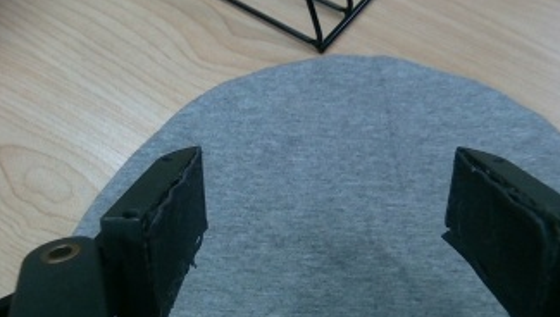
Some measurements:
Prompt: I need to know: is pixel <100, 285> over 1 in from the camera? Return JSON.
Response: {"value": true}

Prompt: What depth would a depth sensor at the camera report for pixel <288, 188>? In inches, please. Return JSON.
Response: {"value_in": 6.4}

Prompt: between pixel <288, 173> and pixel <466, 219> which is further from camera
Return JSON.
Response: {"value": "pixel <288, 173>"}

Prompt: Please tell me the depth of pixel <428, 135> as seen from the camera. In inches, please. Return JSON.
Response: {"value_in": 6.9}

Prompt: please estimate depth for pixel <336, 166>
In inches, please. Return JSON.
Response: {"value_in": 6.6}

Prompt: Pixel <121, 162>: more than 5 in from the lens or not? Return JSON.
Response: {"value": true}

